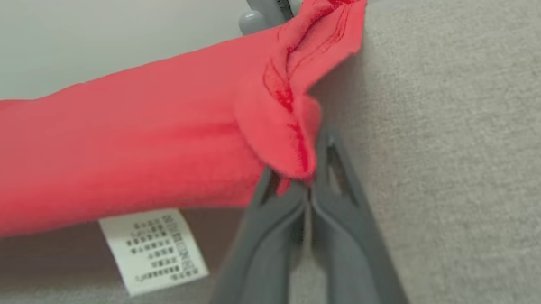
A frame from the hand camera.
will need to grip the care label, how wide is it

About 2.5 cm.

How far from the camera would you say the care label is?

That's 13.0 cm.

